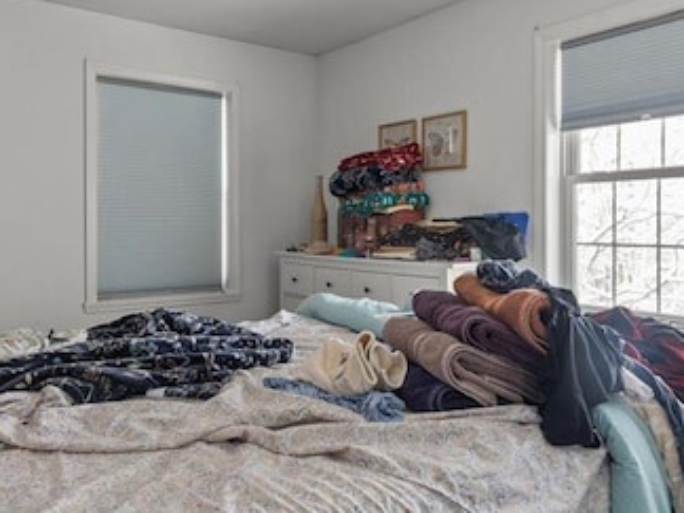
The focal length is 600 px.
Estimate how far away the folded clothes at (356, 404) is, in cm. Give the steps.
Opposite edges: (266, 387), (405, 407)
Physical size ≈ 32.5 cm
Apparent size = √((405 − 266)² + (407 − 387)²) = 140 px
Depth = focal length × physical size ÷ apparent size = 600 × 32.5 ÷ 140 = 139.3 cm
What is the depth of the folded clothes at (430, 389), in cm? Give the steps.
Opposite edges: (408, 365), (477, 407)
Physical size ≈ 18.7 cm
Apparent size = √((477 − 408)² + (407 − 365)²) = 81 px
Depth = focal length × physical size ÷ apparent size = 600 × 18.7 ÷ 81 = 138.5 cm
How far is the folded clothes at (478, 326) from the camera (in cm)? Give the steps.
Opposite edges: (413, 297), (544, 363)
Physical size ≈ 34.3 cm
Apparent size = √((544 − 413)² + (363 − 297)²) = 147 px
Depth = focal length × physical size ÷ apparent size = 600 × 34.3 ÷ 147 = 140.0 cm
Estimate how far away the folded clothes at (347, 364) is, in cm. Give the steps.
Opposite edges: (301, 369), (406, 358)
Physical size ≈ 26.1 cm
Apparent size = √((406 − 301)² + (369 − 358)²) = 106 px
Depth = focal length × physical size ÷ apparent size = 600 × 26.1 ÷ 106 = 147.7 cm
